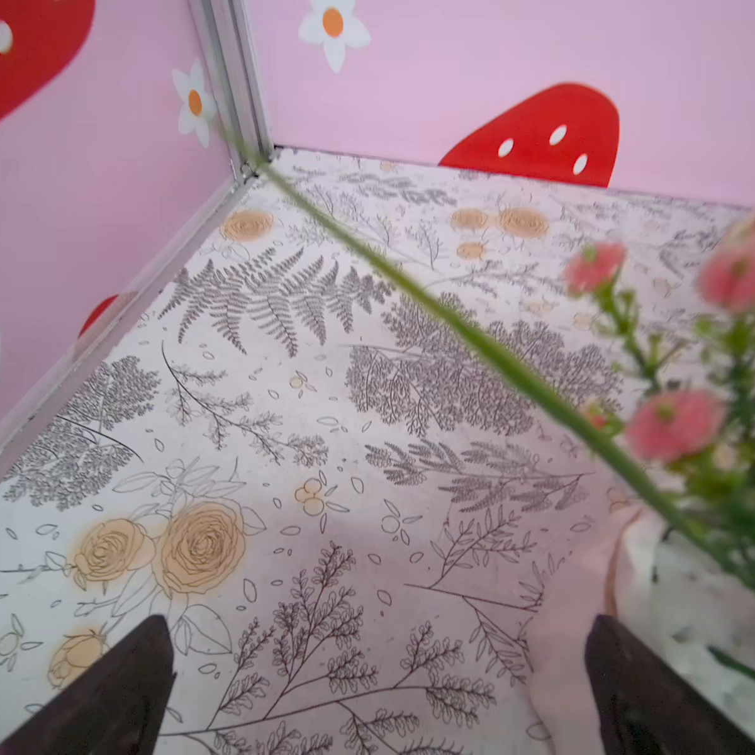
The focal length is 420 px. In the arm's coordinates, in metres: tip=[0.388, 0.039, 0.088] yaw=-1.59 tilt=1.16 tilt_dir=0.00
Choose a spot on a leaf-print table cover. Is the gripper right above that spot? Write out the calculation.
Leaf-print table cover: pixel (290, 406)
Spot straight below the gripper: (392, 679)
Error right in the image ≈ -0.054 m
Error up in the image ≈ 0.116 m
Image right, in the arm's axes = (cos(yaw), sin(yaw)) = (cos(-1.59), sin(-1.59)) = (-0.019, -1.000)
Image up, in the arm's axes = (-sin(yaw), cos(yaw)) = (1.000, -0.019)
Move = error right * image right + error up * image up = -0.054 * (-0.019, -1.000) + 0.116 * (1.000, -0.019) = (0.117, 0.052) m
Target = tip + move = (0.388, 0.039) + (0.117, 0.052) = (0.505, 0.091) m
Distance to move = sqrt(0.117^2 + 0.052^2) = 0.128 m
Lined up (within 0.02 m)? 0.128 >= 0.02, so no
